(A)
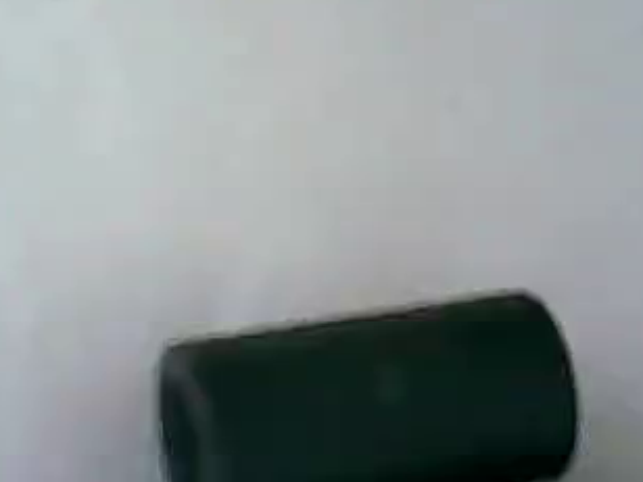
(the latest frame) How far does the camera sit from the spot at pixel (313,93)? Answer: It's roughly 20.3 cm from the lens.
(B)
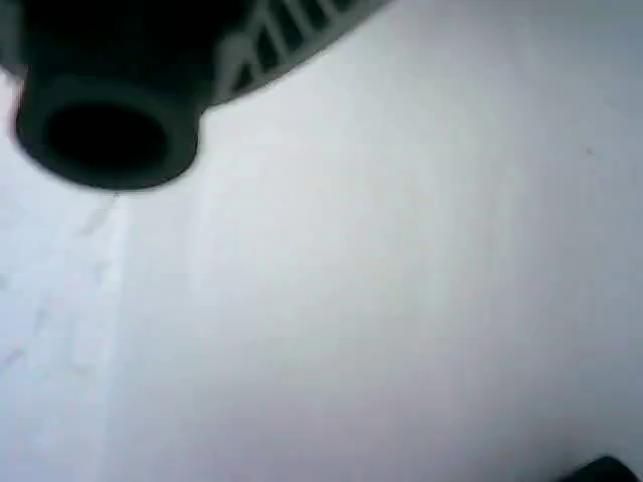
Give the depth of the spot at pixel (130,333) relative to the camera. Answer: Maybe 23.5 cm.
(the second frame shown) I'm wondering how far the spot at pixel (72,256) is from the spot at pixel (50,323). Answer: The distance is about 3.7 cm.
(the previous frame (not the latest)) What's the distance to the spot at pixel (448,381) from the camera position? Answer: The camera is 18.6 cm from the spot at pixel (448,381).
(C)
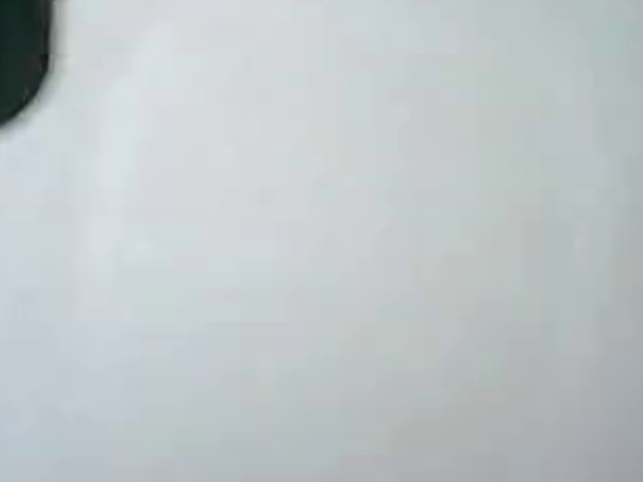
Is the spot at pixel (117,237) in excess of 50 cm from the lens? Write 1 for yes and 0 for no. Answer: 0
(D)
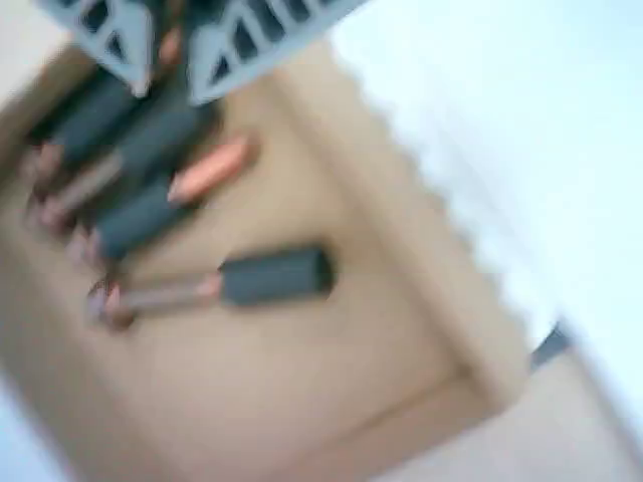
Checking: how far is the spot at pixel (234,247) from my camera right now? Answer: Looks like 24.4 cm.
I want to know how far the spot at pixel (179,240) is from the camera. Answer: The camera is 24.9 cm from the spot at pixel (179,240).
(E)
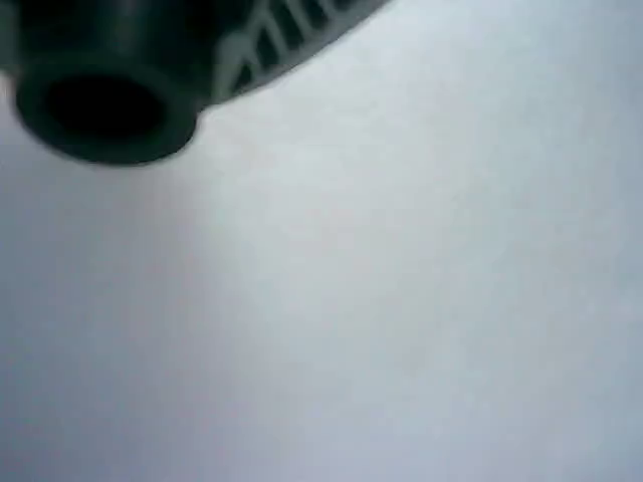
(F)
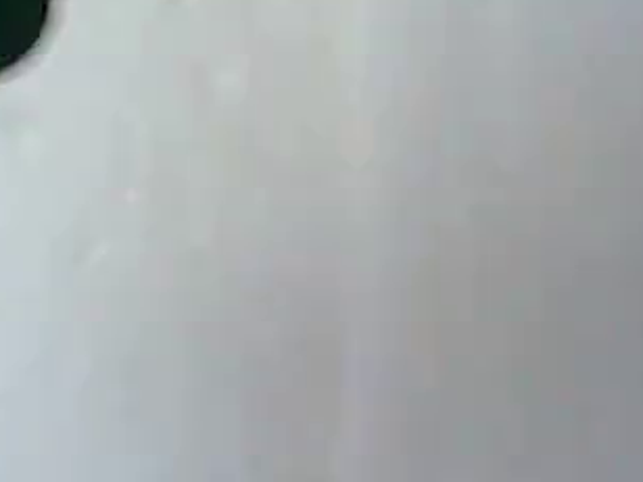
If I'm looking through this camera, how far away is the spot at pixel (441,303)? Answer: About 24.6 cm from the camera.
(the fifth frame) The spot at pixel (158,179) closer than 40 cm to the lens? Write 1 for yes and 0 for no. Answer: 1
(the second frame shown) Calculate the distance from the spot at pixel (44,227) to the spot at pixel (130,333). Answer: ~6.8 cm
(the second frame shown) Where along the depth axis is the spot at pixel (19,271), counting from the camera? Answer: 23.1 cm.
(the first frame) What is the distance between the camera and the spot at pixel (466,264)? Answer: Estimated at 20.9 cm.
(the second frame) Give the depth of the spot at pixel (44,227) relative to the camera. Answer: The depth is 22.8 cm.
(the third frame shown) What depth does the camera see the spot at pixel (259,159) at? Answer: Around 22.7 cm.
